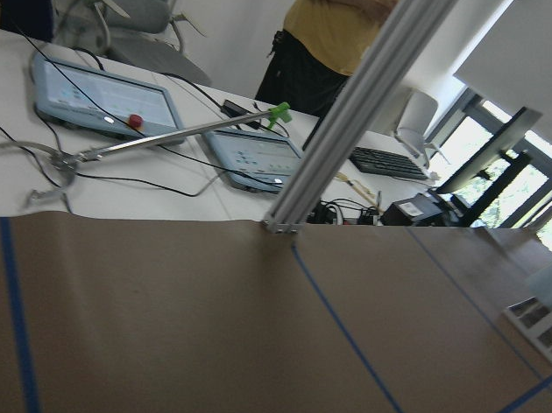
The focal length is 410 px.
<question>The point at column 32, row 122 and the point at column 446, row 401: distance in centimeters? Tell me briefly.</question>
<answer>My estimate is 78.1cm.</answer>
<question>What's the distance to the point at column 129, row 204 from the camera position in centimeters? Tell me briefly.</question>
<answer>Roughly 68.1cm.</answer>
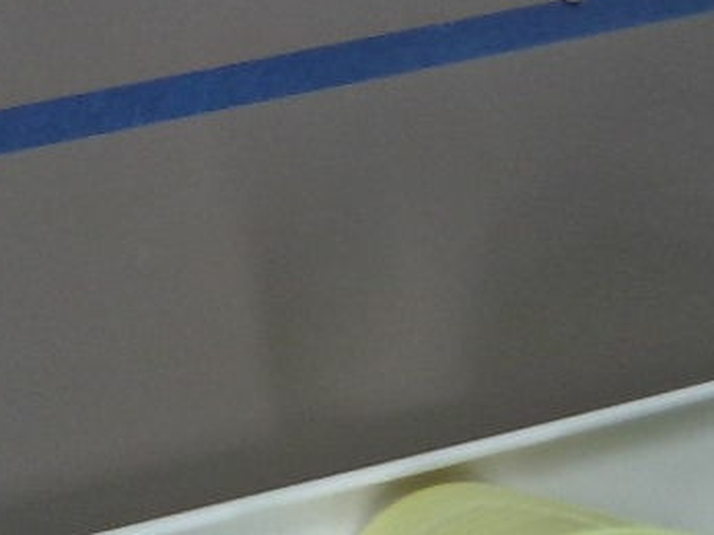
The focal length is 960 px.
<question>The point at column 396, row 523 and the point at column 280, row 414: distance in centimeters? Tell me briefly.</question>
<answer>My estimate is 3.6cm.</answer>
<question>What's the distance to the point at column 280, row 414 from the camera position in centimeters? Tell me briefly.</question>
<answer>Roughly 21.4cm.</answer>
